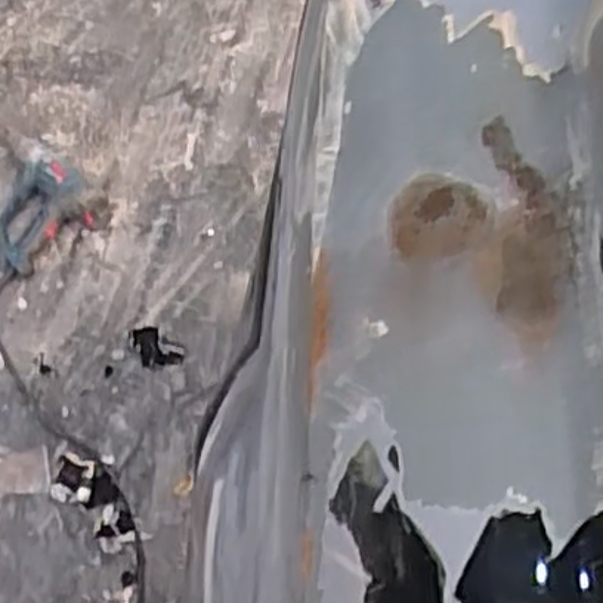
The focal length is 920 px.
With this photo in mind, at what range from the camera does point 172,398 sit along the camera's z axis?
1.43 m

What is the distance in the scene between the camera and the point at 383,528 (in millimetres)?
320

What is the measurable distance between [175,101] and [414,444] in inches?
57.09

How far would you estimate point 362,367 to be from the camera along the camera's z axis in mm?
354

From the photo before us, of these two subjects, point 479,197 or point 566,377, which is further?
point 479,197

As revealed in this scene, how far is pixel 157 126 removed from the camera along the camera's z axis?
1.66 m

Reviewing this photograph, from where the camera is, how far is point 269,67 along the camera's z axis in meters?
1.74

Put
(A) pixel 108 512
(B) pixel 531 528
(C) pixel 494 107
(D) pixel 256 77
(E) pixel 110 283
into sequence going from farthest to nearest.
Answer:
(D) pixel 256 77 > (E) pixel 110 283 > (A) pixel 108 512 > (C) pixel 494 107 > (B) pixel 531 528

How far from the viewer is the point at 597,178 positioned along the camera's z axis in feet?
0.97

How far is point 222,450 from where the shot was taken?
2.008 feet

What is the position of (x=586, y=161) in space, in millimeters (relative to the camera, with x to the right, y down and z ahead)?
(93, -46, 302)

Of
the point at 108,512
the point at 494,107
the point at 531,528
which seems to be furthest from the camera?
the point at 108,512

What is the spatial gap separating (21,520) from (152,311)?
0.38 meters

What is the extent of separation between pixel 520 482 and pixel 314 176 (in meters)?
0.20

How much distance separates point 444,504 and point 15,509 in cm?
117.5

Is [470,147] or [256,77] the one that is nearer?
[470,147]

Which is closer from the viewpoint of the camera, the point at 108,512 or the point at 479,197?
the point at 479,197

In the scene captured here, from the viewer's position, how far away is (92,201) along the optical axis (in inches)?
59.54

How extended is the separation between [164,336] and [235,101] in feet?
1.61

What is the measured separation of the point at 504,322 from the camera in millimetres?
308

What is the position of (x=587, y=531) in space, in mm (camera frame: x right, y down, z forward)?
(79, 63, 264)

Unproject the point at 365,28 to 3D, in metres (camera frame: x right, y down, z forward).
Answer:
(0.031, -0.131, 0.437)

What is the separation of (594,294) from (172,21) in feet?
5.27
